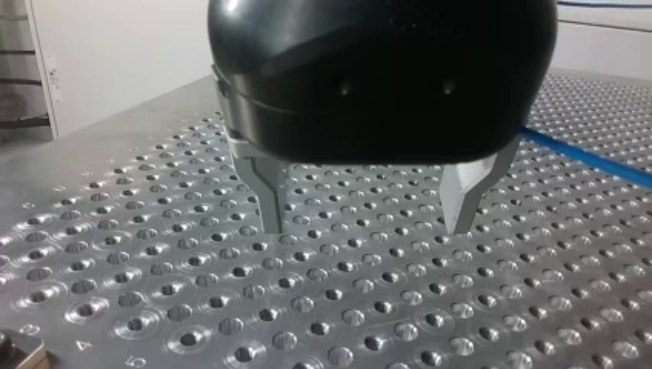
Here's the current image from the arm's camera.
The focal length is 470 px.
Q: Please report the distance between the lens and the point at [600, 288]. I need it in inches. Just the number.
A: 8.2
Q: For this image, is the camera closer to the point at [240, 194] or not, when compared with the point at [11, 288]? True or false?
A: false
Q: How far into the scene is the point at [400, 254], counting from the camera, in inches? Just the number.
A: 8.7
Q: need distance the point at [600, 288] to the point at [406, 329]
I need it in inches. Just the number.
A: 3.9
